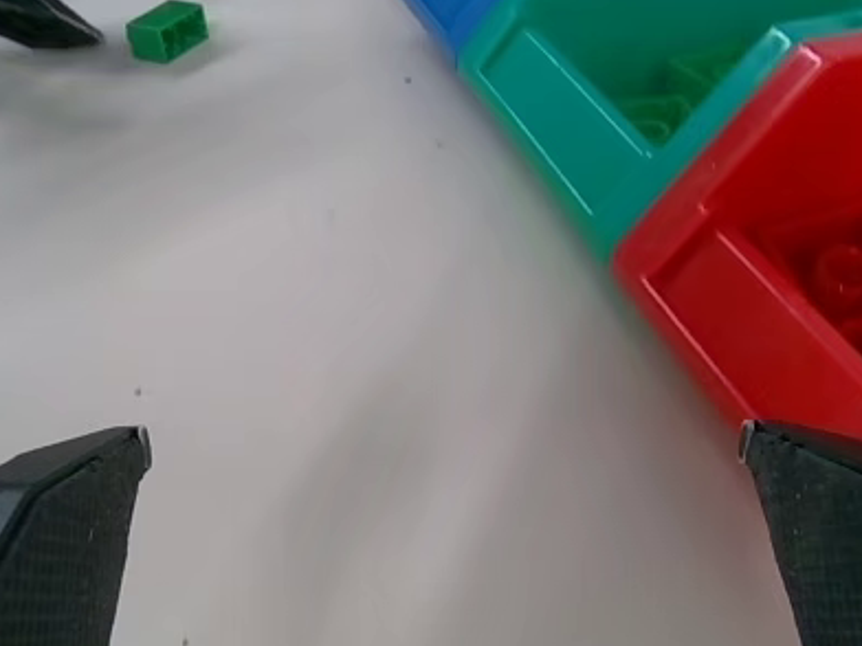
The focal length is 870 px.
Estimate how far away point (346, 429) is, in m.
0.23
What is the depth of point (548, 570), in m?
0.19
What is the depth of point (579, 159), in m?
0.24
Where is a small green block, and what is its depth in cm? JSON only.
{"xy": [172, 27], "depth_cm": 36.8}
